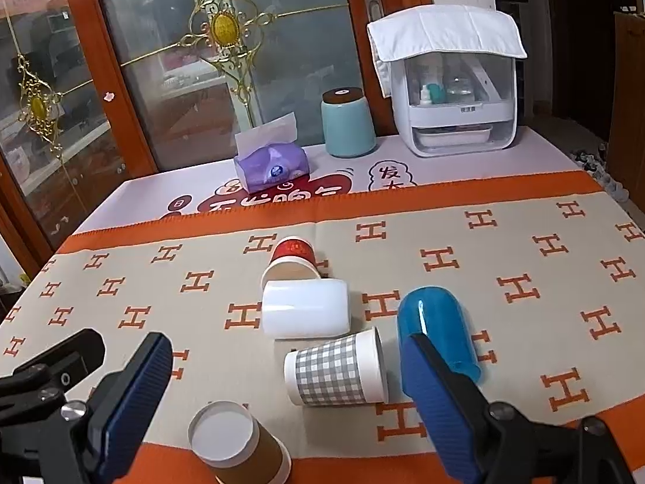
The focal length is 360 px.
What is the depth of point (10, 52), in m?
0.81
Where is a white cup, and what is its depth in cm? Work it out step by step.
Position in the image: (300, 309)
Edges: (262, 310), (348, 307)
Size in the image = √((348 − 262)² + (310 − 307)²) = 86 px
True size ≈ 9.1 cm
Depth = focal length × true size / size in the image = 360 × 9.1 / 86 = 38.1 cm
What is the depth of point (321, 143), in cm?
89.6
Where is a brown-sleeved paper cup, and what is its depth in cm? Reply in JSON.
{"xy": [247, 460], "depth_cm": 22.4}
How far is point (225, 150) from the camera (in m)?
0.93
